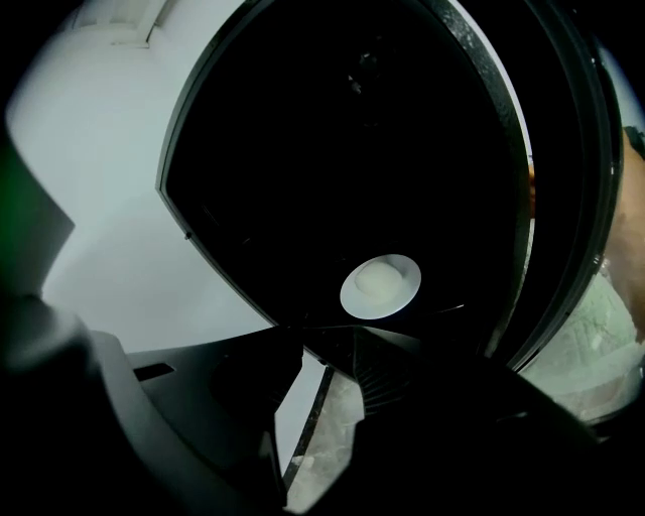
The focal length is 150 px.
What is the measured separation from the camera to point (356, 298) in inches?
10.83

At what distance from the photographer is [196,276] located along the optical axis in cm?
42.9

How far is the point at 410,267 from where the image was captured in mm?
246

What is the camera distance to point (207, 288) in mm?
449

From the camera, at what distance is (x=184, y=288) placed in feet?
1.276

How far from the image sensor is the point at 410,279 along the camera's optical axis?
0.230 m

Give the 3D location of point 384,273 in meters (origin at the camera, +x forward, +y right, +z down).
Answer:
(0.251, 0.104, 0.032)

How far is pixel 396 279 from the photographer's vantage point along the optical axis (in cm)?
23.9

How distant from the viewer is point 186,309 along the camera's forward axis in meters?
0.375

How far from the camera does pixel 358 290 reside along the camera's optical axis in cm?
28.3

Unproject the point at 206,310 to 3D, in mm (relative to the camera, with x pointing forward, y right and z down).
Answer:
(422, -398, 190)
